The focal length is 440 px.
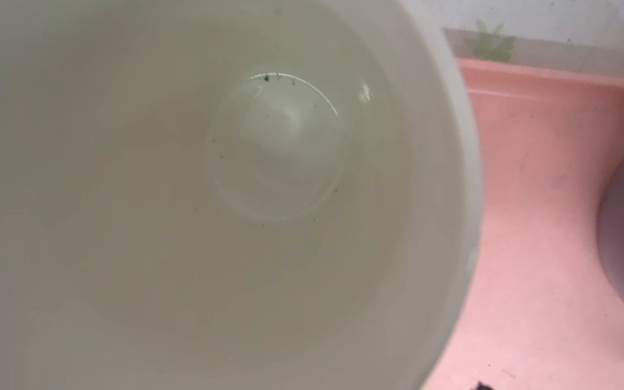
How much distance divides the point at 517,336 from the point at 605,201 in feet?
0.190

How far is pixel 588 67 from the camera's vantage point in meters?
0.151

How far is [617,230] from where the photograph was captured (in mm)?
144

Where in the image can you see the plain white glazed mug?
(145, 195)

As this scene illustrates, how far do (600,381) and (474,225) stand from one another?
15.8cm

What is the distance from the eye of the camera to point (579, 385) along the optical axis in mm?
169

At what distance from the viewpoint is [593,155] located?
152mm

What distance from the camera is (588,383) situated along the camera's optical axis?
168mm

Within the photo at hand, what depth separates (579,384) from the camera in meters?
0.169

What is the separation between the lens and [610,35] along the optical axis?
5.85 inches

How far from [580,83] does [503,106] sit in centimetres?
2.6

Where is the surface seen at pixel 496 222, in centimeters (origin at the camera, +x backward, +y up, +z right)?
(-16.0, -0.9, 6.9)

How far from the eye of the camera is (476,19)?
0.151 meters

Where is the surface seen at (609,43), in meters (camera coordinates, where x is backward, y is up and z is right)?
(-0.149, 0.052, 0.109)
